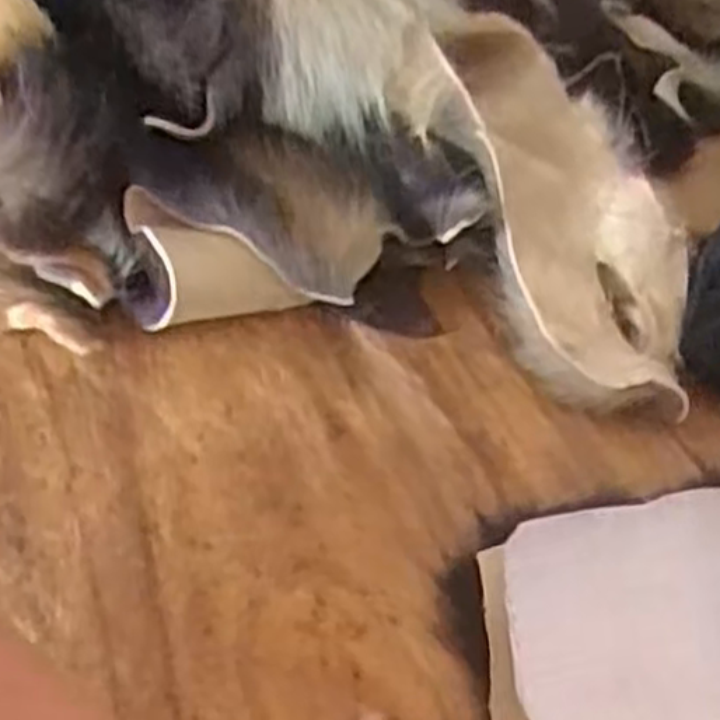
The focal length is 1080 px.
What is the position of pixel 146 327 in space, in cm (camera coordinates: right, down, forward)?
(-8.7, -1.2, 47.5)

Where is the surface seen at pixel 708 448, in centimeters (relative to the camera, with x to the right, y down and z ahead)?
(14.3, 3.6, 42.8)

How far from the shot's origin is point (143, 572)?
15.60 inches

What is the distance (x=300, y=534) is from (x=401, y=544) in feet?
0.123

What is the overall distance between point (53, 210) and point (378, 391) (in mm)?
147

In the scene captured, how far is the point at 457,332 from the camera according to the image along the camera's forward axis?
48.7 centimetres

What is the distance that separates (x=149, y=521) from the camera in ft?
1.364

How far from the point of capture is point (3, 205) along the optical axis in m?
0.478

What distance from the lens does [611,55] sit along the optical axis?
0.571 meters

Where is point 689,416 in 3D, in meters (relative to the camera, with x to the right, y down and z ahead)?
(0.136, 0.023, 0.431)

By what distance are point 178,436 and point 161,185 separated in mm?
107

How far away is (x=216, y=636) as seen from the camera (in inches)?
14.76

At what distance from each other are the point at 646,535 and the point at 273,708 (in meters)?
0.143

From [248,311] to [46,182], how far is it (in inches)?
3.62

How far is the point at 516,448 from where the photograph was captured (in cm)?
43.3

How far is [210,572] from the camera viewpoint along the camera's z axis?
1.292 ft

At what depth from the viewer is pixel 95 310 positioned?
1.602 ft
